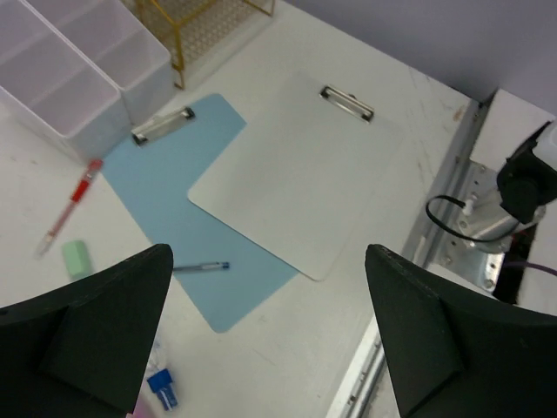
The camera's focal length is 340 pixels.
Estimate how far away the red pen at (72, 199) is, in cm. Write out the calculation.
Real size ~ 14.2 cm
Endpoints: (37, 255), (98, 160)
Apparent size = sqrt((98 - 37)**2 + (255 - 160)**2) = 113 px
Distance = focal length * real size / apparent size = 340 * 14.2 / 113 = 42.7 cm
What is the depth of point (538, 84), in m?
0.591
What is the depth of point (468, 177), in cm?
53.2
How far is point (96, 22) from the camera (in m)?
0.447
